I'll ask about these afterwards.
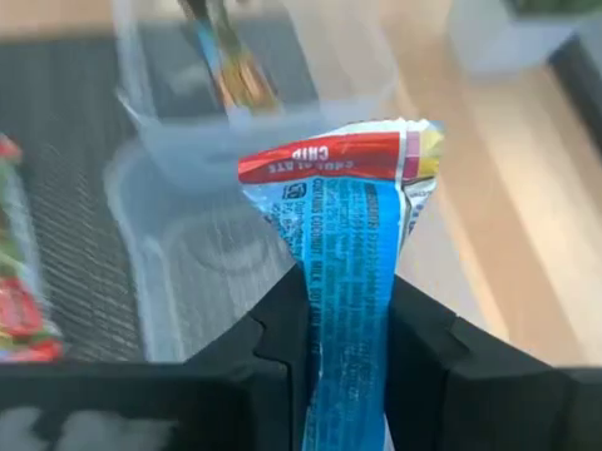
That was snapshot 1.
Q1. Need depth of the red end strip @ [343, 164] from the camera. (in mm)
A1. 86

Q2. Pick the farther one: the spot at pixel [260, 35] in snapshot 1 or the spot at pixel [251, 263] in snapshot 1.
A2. spot at pixel [260, 35] in snapshot 1

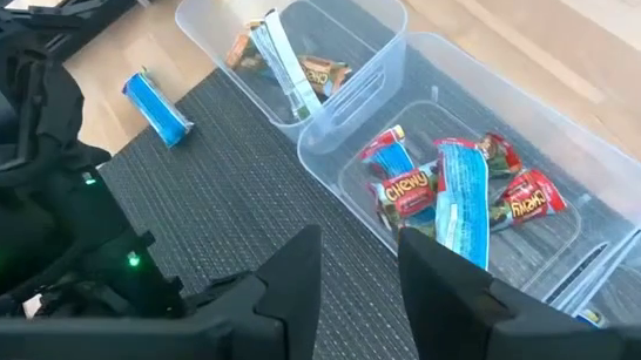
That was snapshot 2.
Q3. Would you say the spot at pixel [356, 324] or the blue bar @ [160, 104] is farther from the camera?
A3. blue bar @ [160, 104]

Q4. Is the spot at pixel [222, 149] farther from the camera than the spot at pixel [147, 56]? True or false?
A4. false

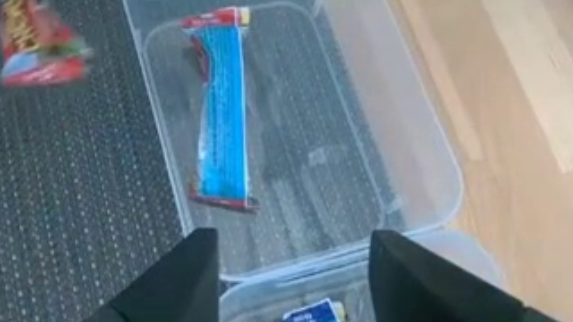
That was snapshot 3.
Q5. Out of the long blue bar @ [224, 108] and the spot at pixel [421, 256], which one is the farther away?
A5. long blue bar @ [224, 108]

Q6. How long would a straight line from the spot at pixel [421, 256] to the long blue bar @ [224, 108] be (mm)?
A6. 266

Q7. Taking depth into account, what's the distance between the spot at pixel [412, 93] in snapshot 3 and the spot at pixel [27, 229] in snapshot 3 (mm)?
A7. 264

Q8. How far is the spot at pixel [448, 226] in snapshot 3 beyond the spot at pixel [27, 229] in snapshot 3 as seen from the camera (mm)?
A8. 58

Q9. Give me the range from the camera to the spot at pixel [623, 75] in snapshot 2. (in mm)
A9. 320

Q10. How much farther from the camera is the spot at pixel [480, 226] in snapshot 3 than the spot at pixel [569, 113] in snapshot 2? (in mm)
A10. 66

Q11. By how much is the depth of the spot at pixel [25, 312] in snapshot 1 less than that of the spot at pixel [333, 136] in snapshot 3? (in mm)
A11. 188

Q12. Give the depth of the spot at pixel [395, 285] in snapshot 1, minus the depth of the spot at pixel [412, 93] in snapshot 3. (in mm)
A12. -315

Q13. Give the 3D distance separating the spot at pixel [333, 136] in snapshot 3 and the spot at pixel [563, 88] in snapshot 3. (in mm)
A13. 178

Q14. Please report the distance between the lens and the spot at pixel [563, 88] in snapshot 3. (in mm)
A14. 436

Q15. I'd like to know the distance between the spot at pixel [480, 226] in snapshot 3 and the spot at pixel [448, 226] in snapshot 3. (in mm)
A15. 22

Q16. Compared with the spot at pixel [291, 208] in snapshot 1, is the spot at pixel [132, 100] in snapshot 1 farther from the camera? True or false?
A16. true

